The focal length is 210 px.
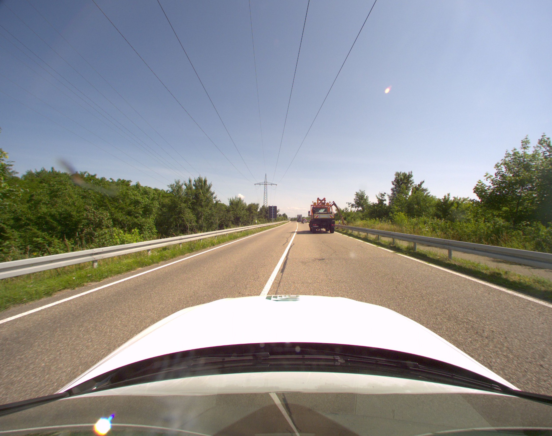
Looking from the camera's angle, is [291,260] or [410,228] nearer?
[291,260]

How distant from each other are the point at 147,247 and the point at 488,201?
19608 millimetres

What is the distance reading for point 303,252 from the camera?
9.17 meters

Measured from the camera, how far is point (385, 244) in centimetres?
1094

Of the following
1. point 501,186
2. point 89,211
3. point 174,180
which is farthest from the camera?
point 174,180

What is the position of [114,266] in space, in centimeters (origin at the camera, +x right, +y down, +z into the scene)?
(-475, 140, 591)

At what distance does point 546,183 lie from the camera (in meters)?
10.3

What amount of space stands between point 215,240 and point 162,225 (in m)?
20.7

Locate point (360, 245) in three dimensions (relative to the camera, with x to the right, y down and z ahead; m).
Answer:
(4.30, 1.54, 11.10)

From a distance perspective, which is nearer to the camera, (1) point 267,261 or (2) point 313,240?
(1) point 267,261

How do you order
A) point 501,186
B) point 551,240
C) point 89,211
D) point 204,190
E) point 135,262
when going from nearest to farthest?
point 135,262
point 551,240
point 501,186
point 89,211
point 204,190

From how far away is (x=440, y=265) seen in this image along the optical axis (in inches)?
250

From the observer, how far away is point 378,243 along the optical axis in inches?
449

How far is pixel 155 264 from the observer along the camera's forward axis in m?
7.15

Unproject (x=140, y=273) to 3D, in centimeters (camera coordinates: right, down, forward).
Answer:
(-408, 162, 603)

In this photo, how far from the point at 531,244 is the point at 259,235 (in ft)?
53.9

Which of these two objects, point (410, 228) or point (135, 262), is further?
point (410, 228)

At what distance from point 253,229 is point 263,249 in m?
12.4

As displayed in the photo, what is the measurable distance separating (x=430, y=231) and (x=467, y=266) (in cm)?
913

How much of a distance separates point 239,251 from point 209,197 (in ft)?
63.5

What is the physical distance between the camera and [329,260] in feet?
24.8

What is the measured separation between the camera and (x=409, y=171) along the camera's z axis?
34.5 metres

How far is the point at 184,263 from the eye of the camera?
288 inches
